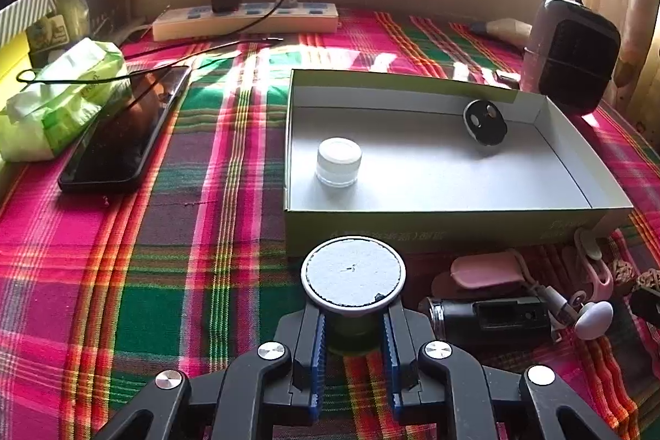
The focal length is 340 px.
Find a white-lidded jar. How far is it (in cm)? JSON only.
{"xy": [352, 274], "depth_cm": 10.6}
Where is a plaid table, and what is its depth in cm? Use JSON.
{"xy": [78, 293], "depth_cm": 13.4}
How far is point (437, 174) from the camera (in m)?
0.228
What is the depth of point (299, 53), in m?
0.342
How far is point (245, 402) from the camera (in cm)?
5.8
